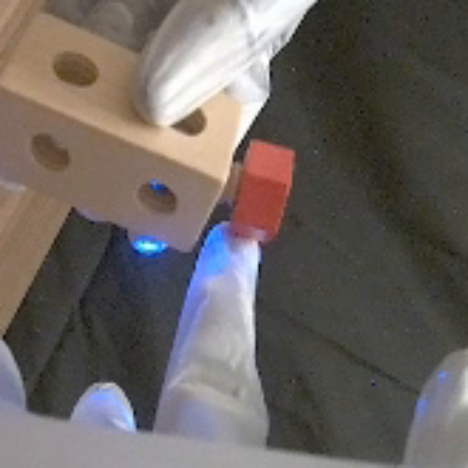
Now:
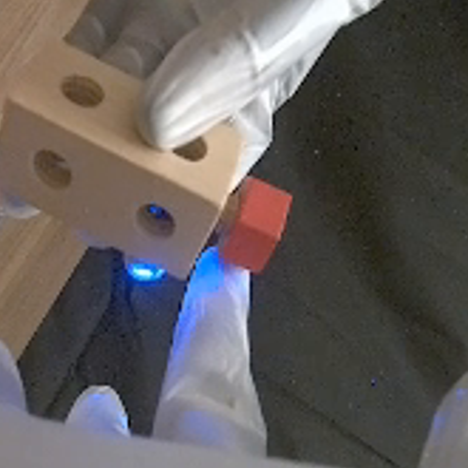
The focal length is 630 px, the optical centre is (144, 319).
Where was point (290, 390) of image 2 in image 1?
[299, 319]
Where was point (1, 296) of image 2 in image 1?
out of view
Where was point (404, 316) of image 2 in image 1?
[411, 236]
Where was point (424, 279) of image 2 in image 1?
[431, 196]
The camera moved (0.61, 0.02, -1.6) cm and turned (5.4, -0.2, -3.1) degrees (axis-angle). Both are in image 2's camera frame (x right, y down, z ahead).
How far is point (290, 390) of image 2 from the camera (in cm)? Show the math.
Same point in image 1: (299, 319)
Lens distortion: small, but non-square pixels can throw off triangulation
Depth by eye ≈ 70.6 cm
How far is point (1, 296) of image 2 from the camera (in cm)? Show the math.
Same point in image 1: out of view, so can't triangulate
Depth by eye ≈ 50.9 cm
